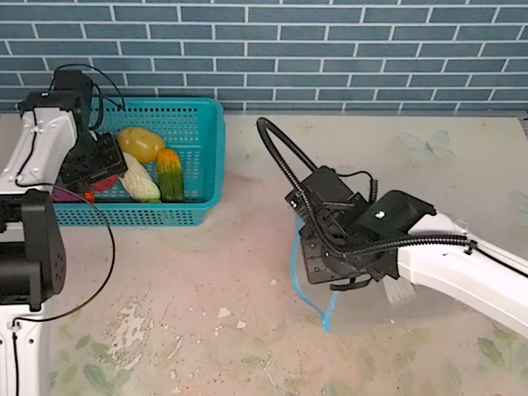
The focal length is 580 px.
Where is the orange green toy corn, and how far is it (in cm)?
(170, 170), 108.3 cm
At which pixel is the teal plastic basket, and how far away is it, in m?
(195, 128), 1.144 m
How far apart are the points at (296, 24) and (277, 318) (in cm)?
53.8
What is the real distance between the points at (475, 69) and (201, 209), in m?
0.637
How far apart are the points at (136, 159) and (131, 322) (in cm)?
31.2
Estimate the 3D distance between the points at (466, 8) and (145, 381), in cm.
85.3
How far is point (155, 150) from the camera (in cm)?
111.8
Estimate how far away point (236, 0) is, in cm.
105.8
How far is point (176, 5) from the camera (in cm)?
106.6
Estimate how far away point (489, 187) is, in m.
1.122
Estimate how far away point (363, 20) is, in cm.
109.2
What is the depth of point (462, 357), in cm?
90.8
